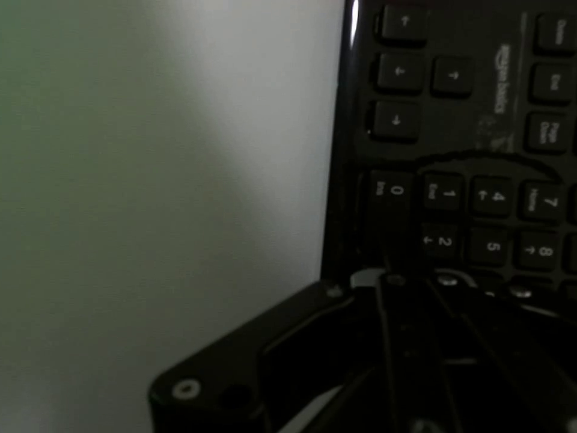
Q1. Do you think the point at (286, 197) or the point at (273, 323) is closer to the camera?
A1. the point at (273, 323)

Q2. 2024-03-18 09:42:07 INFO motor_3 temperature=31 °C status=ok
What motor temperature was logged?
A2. The logged motor temperature was 31 °C.

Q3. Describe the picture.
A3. A dark robot gripper is in front of part of a black keyboard, seen sideways on a pale surface in dim light.

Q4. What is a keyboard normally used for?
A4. It is used for typing text and entering commands on a computer.

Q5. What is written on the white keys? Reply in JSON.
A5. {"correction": "The keys are black, not white", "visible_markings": "numbers, arrows and words such as Home and End"}

